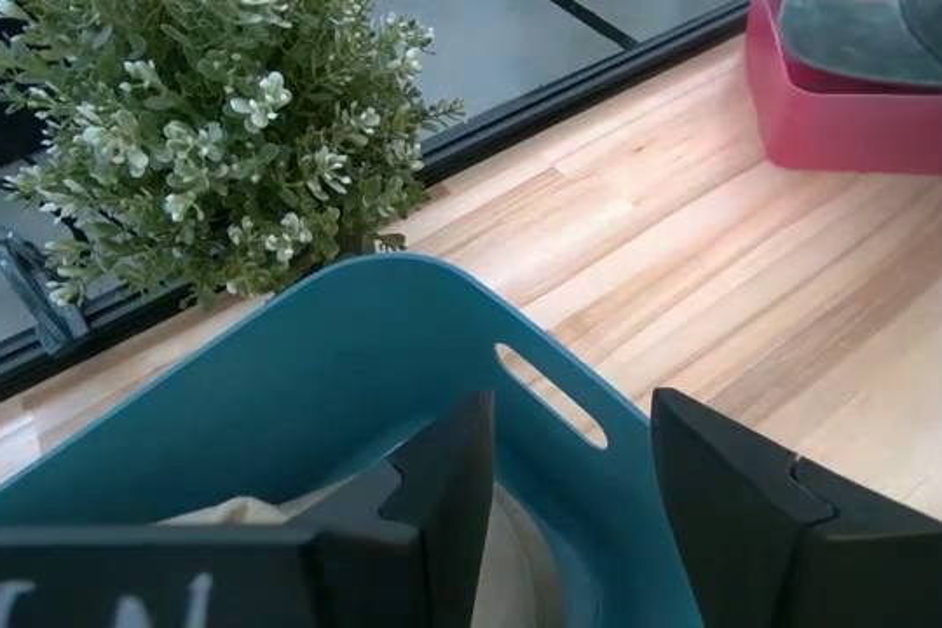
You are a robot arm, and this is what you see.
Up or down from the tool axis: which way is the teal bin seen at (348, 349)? down
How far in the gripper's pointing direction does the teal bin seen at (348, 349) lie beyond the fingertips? 5.3 inches
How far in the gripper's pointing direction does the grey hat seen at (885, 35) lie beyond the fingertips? 12.6 inches
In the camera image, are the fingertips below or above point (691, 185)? below
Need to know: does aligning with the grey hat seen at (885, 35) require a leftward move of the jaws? no
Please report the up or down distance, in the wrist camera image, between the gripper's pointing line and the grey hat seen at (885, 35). up 4.2 inches
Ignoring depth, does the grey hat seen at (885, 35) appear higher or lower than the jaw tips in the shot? higher
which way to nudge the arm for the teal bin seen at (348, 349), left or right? left
